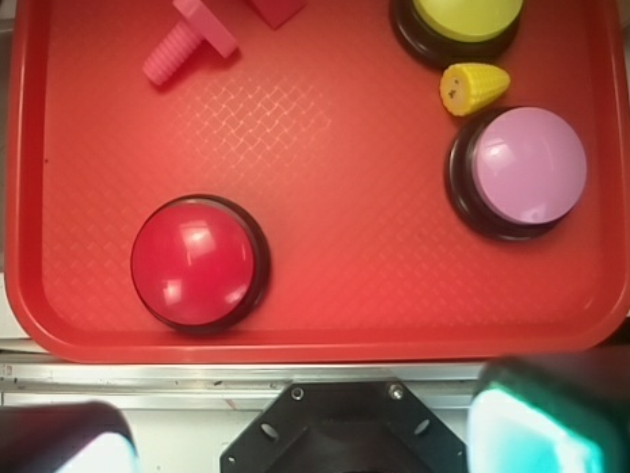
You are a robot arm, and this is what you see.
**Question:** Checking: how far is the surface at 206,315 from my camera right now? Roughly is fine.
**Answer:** About 26 cm from the camera.

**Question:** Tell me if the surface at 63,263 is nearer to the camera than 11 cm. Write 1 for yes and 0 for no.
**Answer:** 0

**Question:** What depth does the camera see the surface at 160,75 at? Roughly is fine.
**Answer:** Close to 29 cm.

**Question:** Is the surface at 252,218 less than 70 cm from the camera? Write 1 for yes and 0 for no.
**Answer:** 1

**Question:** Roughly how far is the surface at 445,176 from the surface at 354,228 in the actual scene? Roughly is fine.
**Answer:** Just about 7 cm.

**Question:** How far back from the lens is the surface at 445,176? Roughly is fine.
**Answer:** Looks like 30 cm.

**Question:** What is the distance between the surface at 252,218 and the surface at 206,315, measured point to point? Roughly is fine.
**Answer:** Approximately 7 cm.

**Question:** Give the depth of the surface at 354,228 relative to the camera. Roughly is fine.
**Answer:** 29 cm or so.

